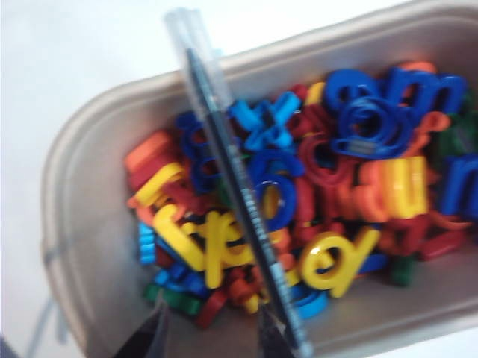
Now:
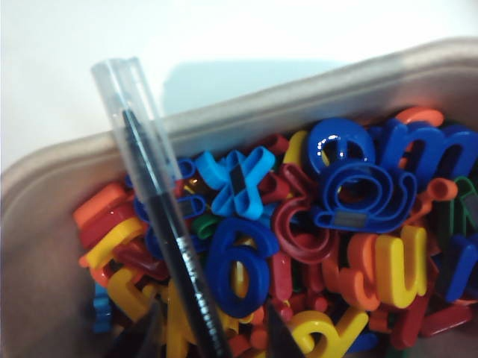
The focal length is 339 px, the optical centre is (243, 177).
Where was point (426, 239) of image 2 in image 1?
[424, 165]
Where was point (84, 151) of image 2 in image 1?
[148, 87]
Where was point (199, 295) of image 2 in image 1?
[247, 193]
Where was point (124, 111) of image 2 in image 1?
[188, 49]
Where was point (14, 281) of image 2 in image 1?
[81, 205]
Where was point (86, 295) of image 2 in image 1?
[132, 232]
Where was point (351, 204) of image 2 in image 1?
[362, 135]
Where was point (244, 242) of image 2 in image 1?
[274, 170]
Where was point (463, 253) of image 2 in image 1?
[455, 170]
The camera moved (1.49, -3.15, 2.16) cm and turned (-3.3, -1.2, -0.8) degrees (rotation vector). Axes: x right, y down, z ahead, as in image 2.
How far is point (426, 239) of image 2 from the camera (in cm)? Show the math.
In image 1: (424, 165)
Lens distortion: small
With the camera's turn undone = (424, 165) rotated by (3.3, 1.2, 0.8) degrees = (434, 148)
Shift in y = 148 - 239 = -91 px
Pixels from centre = 148 - 177 = -29 px
Depth = (focal length × move down - pixels from centre × move ahead) / shift = (339 × (-3.15) - (-29) × 2.16) / (-91) = (-1067.85 - (-62.64)) / (-91) = -1005.21 / (-91) = 11.0 cm
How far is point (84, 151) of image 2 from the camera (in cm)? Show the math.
In image 1: (148, 87)
Lens distortion: small
With the camera's turn undone = (148, 87) rotated by (3.3, 1.2, 0.8) degrees = (155, 65)
Shift in y = 65 - 151 = -86 px
Pixels from centre = 65 - 177 = -112 px
Depth = (focal length × move down - pixels from centre × move ahead) / shift = (339 × (-3.15) - (-112) × 2.16) / (-86) = (-1067.85 - (-241.92)) / (-86) = -825.93 / (-86) = 9.6 cm
